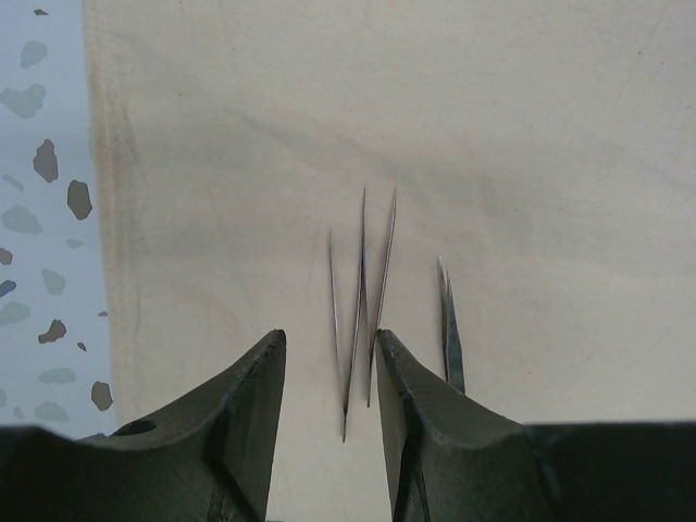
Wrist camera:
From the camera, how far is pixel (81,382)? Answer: 24.9 centimeters.
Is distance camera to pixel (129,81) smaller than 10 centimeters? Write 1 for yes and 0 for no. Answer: 0
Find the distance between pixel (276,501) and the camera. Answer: 28.2 centimeters.
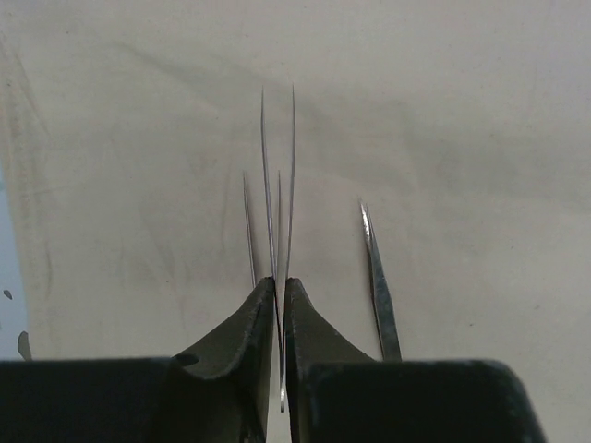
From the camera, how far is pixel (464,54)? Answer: 16.8 centimeters.
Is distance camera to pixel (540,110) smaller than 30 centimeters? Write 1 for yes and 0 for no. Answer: 1
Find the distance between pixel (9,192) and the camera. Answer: 18.7 centimeters.
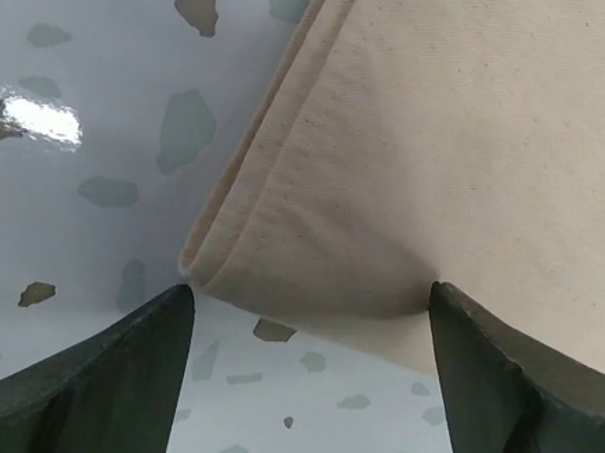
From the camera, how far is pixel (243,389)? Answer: 17.4 centimeters.
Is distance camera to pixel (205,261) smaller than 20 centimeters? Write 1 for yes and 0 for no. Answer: 1
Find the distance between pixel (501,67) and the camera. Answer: 13.7 centimeters.
